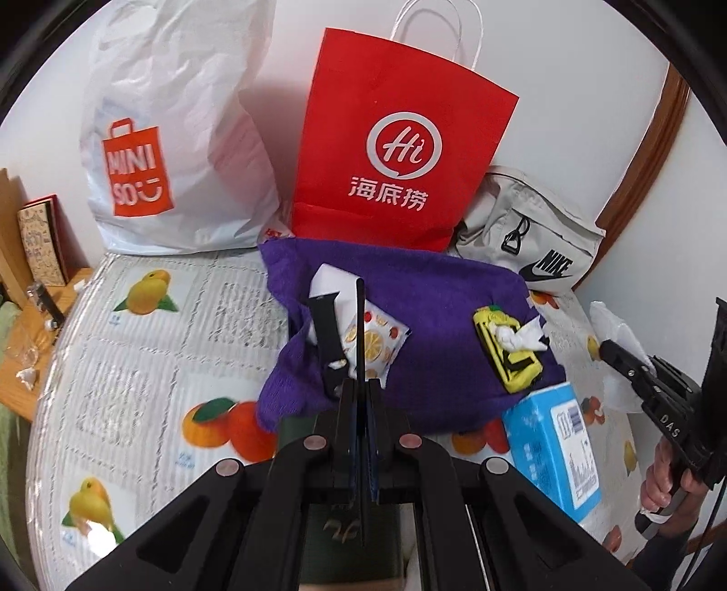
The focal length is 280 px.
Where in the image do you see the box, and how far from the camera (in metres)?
(559, 446), 0.197 metres

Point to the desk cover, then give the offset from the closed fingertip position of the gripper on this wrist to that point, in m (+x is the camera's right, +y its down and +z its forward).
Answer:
(150, 346), offset (-0.202, -0.005, 0.084)

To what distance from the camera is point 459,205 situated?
332 millimetres

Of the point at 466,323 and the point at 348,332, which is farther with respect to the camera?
the point at 466,323

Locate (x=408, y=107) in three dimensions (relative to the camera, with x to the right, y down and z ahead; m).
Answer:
(0.052, -0.218, 0.230)

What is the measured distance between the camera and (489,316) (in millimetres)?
312

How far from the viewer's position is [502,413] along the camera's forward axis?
0.253m

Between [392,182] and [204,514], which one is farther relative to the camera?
[392,182]

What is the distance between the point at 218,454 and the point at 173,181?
0.778 feet

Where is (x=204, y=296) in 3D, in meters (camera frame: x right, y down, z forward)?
(-0.165, -0.021, 0.266)

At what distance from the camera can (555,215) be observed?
0.349 metres

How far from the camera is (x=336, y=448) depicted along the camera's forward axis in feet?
0.233

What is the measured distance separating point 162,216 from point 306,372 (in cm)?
20.9

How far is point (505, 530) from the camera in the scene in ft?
0.130

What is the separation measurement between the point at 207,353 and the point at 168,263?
13.9 cm

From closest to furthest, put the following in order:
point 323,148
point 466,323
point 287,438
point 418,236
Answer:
point 287,438 < point 323,148 < point 466,323 < point 418,236

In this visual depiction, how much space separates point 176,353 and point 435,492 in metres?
0.252

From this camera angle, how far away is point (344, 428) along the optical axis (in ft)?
0.262

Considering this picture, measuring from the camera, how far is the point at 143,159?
16.0cm
